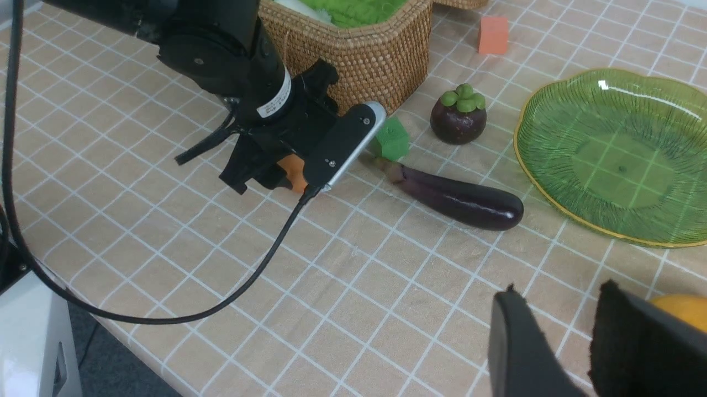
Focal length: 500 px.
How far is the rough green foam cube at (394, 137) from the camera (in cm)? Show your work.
Physical span ≈ 3.5 cm
Opposite edges: (379, 145), (407, 132)
Apparent span = √((407 − 379)² + (145 − 132)²) = 31 px
Depth = focal length × physical span / apparent span = 500 × 3.5 / 31 = 56.5 cm
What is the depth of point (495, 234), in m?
0.52
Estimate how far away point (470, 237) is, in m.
0.52
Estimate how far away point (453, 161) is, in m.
0.58
